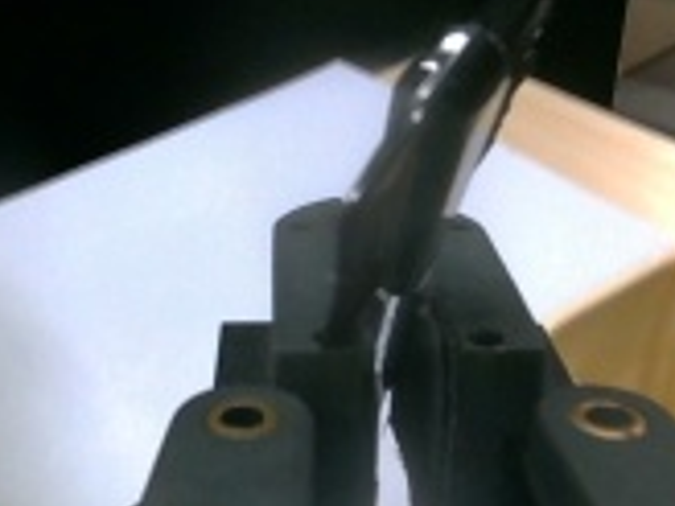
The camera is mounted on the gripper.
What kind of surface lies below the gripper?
A plain white surface with wooden edging
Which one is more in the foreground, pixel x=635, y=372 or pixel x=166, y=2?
pixel x=635, y=372
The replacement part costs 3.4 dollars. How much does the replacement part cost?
3.4 dollars
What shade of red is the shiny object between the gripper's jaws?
It's not red; it's black.
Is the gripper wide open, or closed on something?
Closed on something
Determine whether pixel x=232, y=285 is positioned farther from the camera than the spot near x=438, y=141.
yes
